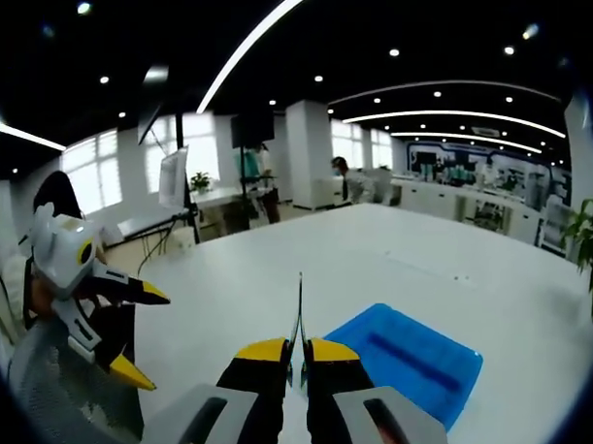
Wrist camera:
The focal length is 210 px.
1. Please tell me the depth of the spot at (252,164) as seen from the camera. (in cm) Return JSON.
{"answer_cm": 179.8}
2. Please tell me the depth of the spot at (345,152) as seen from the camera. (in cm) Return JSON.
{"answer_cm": 555.8}
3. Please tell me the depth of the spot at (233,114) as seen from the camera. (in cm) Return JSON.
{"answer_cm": 423.7}
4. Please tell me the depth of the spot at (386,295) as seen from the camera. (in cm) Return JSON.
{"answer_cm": 32.9}
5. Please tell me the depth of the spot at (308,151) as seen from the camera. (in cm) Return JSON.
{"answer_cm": 414.1}
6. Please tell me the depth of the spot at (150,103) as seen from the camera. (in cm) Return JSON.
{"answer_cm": 54.8}
